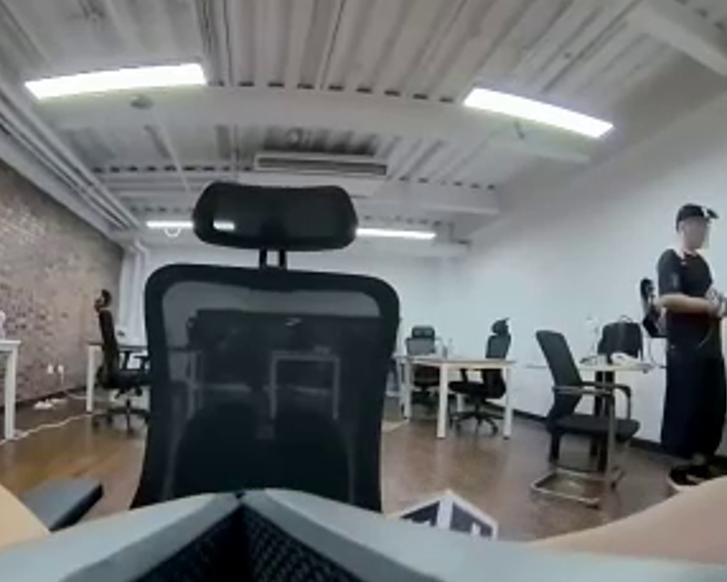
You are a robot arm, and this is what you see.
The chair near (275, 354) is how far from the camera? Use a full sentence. The chair near (275, 354) is at a depth of 71.2 centimeters.
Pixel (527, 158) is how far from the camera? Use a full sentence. Pixel (527, 158) is at a depth of 446.1 centimeters.
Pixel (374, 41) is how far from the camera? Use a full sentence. Pixel (374, 41) is at a depth of 263.5 centimeters.
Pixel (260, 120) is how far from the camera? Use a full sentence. Pixel (260, 120) is at a depth of 303.9 centimeters.
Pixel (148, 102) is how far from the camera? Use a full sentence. Pixel (148, 102) is at a depth of 216.8 centimeters.
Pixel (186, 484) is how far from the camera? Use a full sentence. Pixel (186, 484) is at a depth of 57.3 centimeters.
